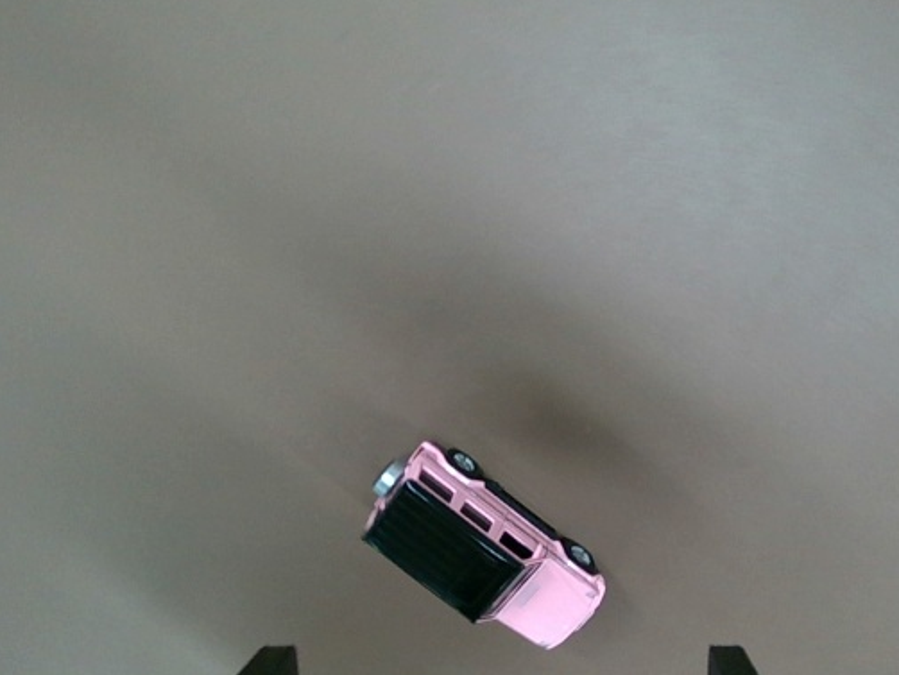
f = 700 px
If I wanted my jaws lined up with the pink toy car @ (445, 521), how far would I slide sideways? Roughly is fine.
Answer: 4 cm left
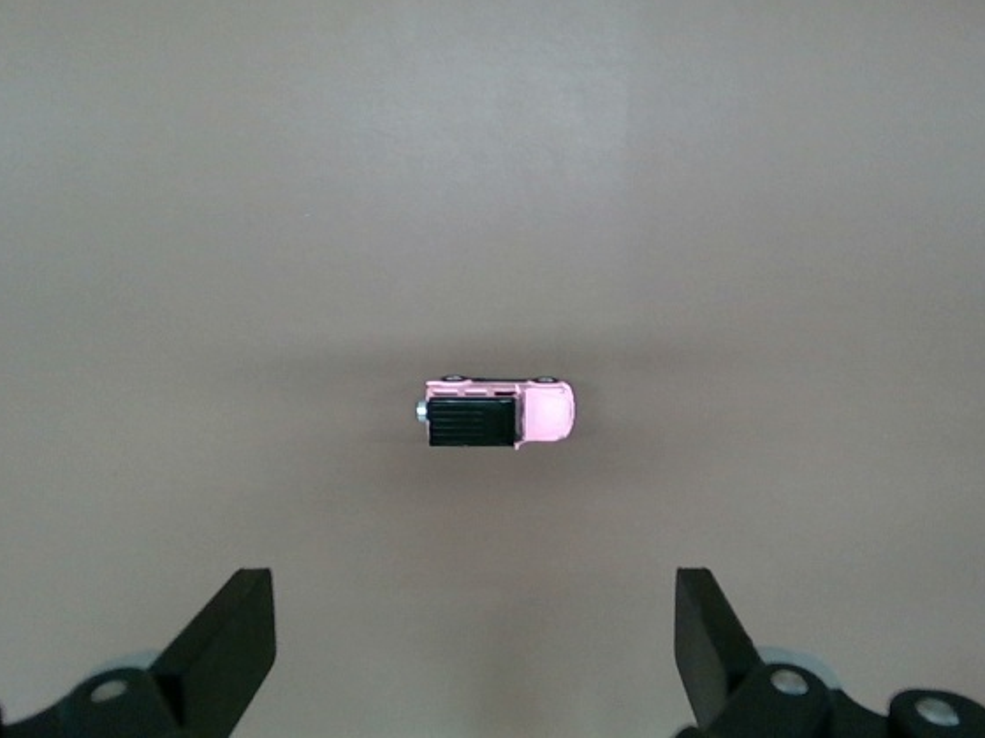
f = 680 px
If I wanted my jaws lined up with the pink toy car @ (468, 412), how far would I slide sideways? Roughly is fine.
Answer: 3 cm left
